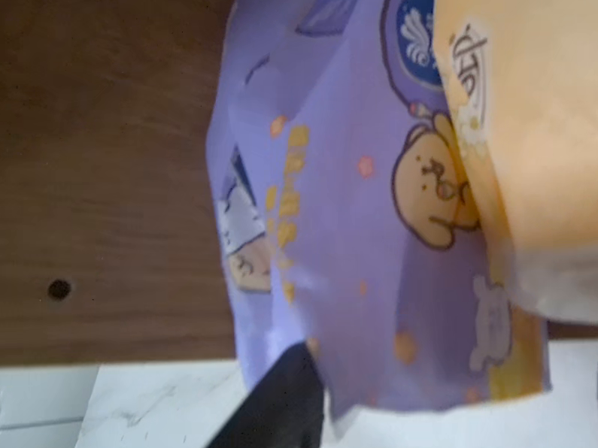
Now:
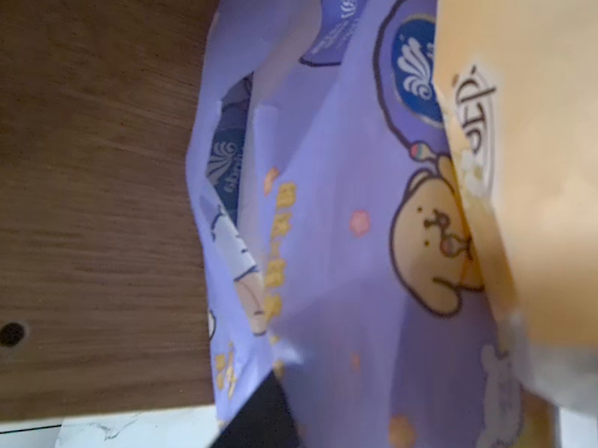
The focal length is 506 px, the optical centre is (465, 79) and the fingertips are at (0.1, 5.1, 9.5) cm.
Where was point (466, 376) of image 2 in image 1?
[460, 302]
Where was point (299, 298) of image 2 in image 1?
[316, 233]
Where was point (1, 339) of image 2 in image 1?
[51, 293]
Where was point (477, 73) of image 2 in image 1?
[471, 29]
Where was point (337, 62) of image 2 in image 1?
[339, 30]
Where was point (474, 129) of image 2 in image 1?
[468, 75]
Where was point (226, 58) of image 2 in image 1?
[244, 43]
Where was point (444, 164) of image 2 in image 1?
[440, 120]
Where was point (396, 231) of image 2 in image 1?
[397, 177]
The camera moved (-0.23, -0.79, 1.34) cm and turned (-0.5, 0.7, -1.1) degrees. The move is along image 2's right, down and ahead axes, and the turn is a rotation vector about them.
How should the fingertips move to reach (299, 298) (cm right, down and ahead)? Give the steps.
In image 1: (316, 233)
Lens distortion: small
With the camera's turn undone = (316, 233) rotated by (0.5, -0.7, 1.1) degrees = (307, 226)
Parallax in y = 226 - 298 = -72 px
Pixels from centre = 226 - 79 = 147 px
Depth = (focal length * move down - pixels from centre * move ahead) / parallax = (506 * (-0.79) - 147 * 1.34) / (-72) = (-399.74 - 196.98) / (-72) = -596.72 / (-72) = 8.3 cm
Right of the camera ≈ -2.7 cm
Down from the camera ≈ 3.3 cm
Offset = (right, down, depth) - fingertips = (-2.7, 3.3, 8.3) - (0.1, 5.1, 9.5) = (-2.8, -1.8, -1.2) cm
Would the fingertips close on that exact spot? no
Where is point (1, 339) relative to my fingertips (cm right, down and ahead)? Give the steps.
In image 1: (51, 293)
Lens distortion: small
With the camera's turn undone = (51, 293) rotated by (0.5, -0.7, 1.1) degrees = (38, 282)
Parallax in y = 282 - 339 = -57 px
Pixels from centre = 282 - 79 = 203 px
Depth = (focal length * move down - pixels from centre * move ahead) / parallax = (506 * (-0.79) - 203 * 1.34) / (-57) = (-399.74 - 272.02) / (-57) = -671.76 / (-57) = 11.8 cm
Right of the camera ≈ -10.8 cm
Down from the camera ≈ 5.7 cm
Offset = (right, down, depth) - fingertips = (-10.8, 5.7, 11.8) - (0.1, 5.1, 9.5) = (-10.9, 0.6, 2.3) cm
Would the fingertips close on that exact spot? no
